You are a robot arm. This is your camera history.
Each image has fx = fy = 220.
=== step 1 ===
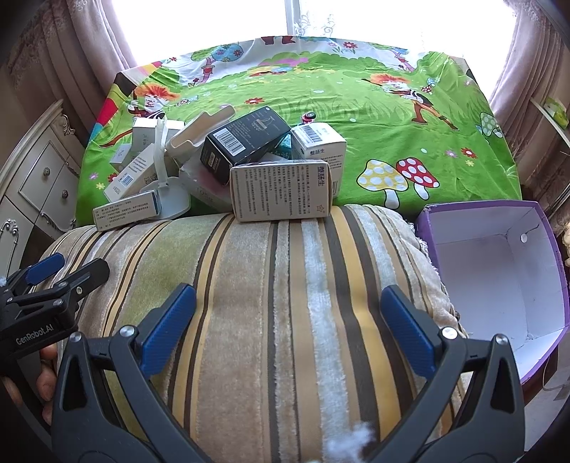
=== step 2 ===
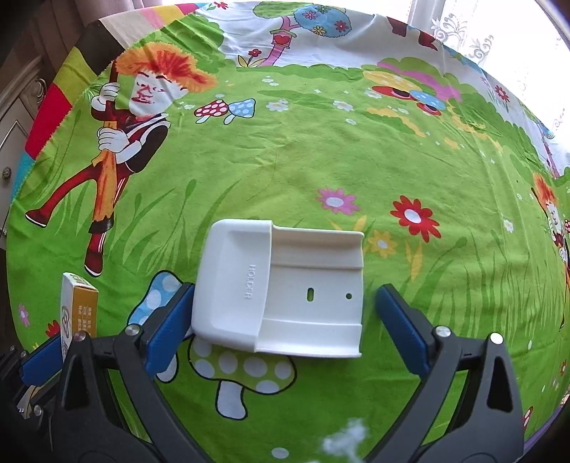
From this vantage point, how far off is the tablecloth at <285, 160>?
0.154 m.
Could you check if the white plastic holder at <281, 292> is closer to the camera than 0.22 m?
Yes.
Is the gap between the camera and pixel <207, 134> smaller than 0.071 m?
No.
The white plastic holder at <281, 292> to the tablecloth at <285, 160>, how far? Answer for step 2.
0.091 m.
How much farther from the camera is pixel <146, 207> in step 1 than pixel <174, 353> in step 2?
0.106 m.
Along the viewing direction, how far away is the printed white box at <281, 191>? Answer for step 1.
0.150 m.
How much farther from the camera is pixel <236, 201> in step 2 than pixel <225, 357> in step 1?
0.060 m.
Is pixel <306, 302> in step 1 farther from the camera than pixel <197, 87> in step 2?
No.
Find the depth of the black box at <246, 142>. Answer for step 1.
0.180 m.
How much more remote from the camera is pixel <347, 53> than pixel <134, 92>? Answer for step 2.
0.095 m.
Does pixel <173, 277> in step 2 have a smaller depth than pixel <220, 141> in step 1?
Yes.
